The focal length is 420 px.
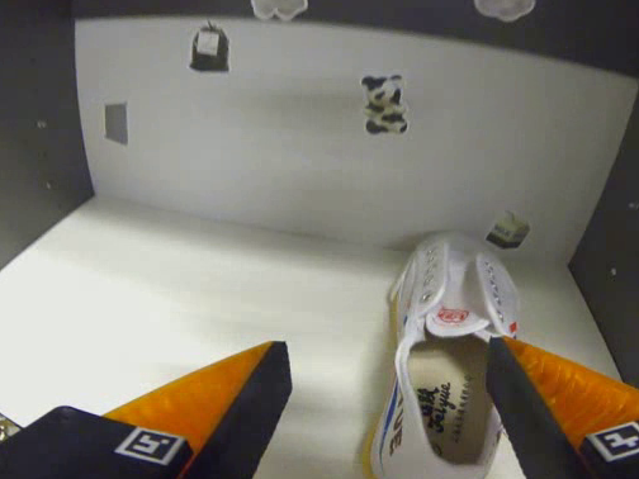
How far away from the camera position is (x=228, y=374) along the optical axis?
13.4cm

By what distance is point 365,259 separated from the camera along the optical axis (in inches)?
13.91

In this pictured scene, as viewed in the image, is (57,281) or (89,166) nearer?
(57,281)

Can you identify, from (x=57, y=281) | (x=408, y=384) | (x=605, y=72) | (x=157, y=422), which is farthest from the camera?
(x=57, y=281)

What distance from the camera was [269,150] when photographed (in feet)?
1.084

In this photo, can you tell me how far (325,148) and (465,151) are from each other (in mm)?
114

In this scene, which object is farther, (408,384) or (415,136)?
(415,136)

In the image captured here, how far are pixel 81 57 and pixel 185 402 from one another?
362 mm

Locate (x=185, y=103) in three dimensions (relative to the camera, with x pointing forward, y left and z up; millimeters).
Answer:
(318, 119, 126)

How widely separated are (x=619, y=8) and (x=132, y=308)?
451 millimetres

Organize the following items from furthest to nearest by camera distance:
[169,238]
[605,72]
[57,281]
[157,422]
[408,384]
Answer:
[169,238] → [57,281] → [605,72] → [408,384] → [157,422]

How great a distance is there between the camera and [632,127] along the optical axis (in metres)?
0.241

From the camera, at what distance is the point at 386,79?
27.5cm

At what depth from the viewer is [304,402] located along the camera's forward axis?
0.229 meters

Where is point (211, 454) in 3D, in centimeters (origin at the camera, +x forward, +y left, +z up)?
(8.8, 2.9, -6.3)

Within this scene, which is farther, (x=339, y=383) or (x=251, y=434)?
(x=339, y=383)

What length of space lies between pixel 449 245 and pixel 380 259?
81 mm

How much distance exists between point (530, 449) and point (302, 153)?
289 millimetres

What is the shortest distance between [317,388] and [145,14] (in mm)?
347

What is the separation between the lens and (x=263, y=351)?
0.154 meters

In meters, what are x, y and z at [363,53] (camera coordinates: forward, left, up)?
(0.266, -0.029, 0.153)

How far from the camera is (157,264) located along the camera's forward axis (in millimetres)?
327

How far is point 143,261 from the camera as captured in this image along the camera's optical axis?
1.070ft
